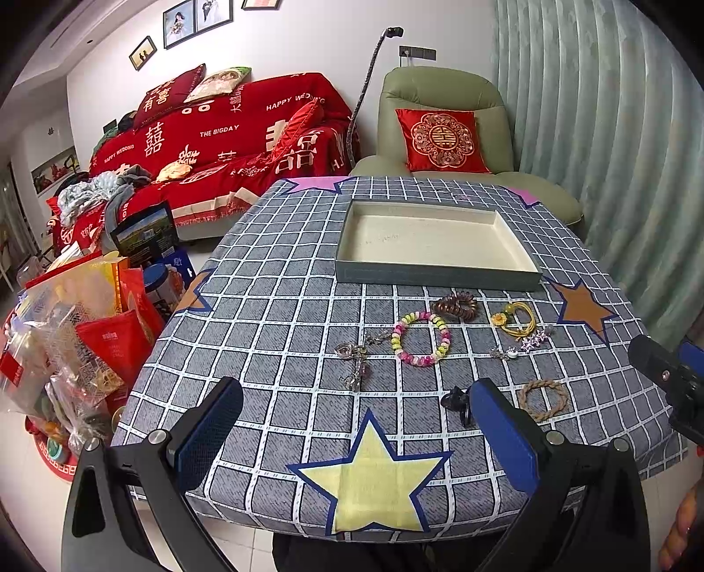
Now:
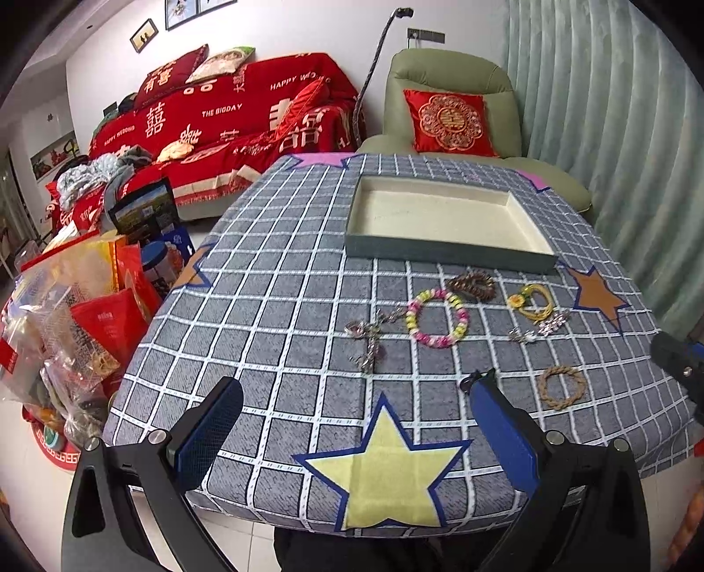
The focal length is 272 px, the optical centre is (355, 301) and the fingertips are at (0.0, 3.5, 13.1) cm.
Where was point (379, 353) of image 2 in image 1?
[366, 373]
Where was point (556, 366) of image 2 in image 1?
[537, 380]
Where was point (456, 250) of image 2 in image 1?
[442, 272]
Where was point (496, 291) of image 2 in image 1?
[479, 310]
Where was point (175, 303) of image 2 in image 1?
[178, 326]
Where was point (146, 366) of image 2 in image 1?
[152, 384]
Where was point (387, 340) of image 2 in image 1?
[374, 360]
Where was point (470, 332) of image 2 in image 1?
[452, 351]
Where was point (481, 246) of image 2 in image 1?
[465, 267]
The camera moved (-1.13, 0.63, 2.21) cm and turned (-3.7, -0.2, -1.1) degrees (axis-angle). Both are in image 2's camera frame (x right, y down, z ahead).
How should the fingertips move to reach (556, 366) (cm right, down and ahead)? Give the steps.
Same point in image 1: (537, 380)
Lens distortion: too large to triangulate
Estimated depth: about 21.6 cm
Right of the camera: about 20.5 cm
Down from the camera: about 6.6 cm
From the fingertips = (right, down, depth) - fingertips = (20.5, 6.6, 21.6) - (0.0, 3.5, 13.1) = (20.5, 3.1, 8.5) cm
Between the fingers? no
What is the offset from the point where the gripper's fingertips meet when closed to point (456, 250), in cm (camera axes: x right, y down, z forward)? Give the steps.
Same point in image 1: (442, 272)
Lens distortion: too large to triangulate
Estimated depth: about 30.4 cm
Right of the camera: about 12.1 cm
Down from the camera: about -6.1 cm
From the fingertips = (right, down, depth) - fingertips = (12.1, -6.1, 30.4) - (0.0, 3.5, 13.1) = (12.1, -9.6, 17.3) cm
Between the fingers? no
